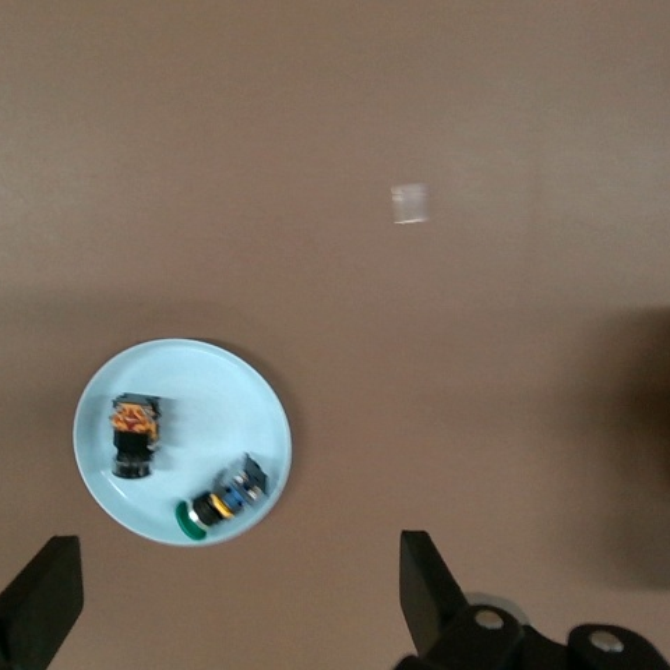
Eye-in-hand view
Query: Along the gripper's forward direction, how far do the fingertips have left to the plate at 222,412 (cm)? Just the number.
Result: 30.4
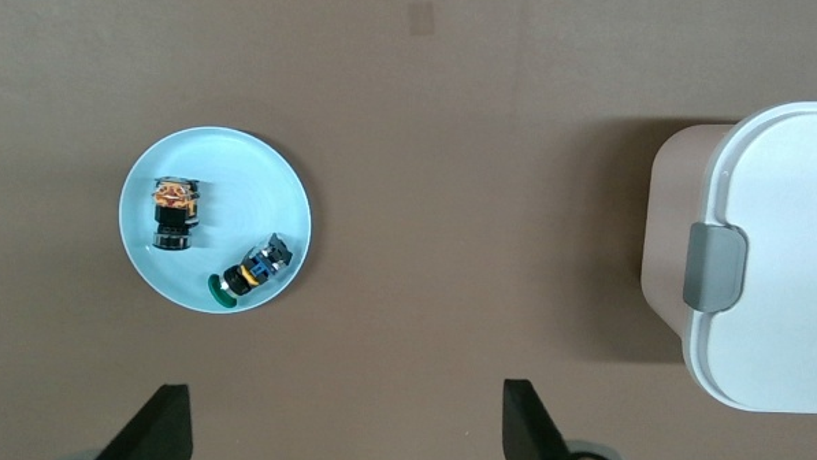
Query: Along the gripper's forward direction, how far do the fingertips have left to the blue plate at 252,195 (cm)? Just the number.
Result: 36.3
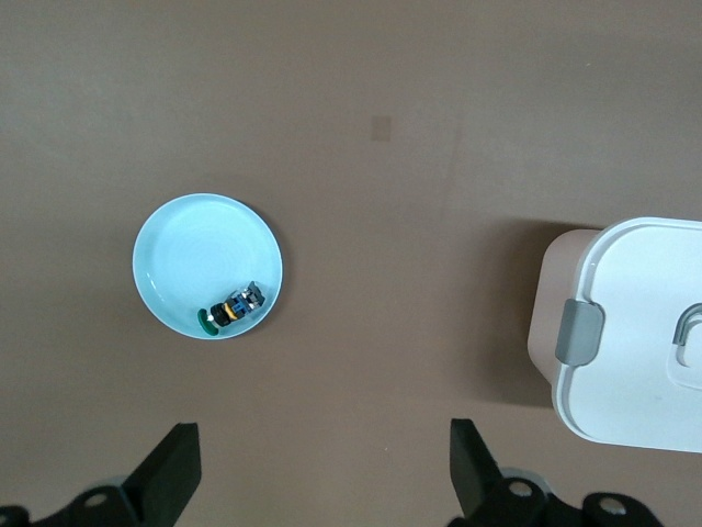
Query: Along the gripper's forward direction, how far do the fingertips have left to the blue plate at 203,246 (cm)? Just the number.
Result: 38.2
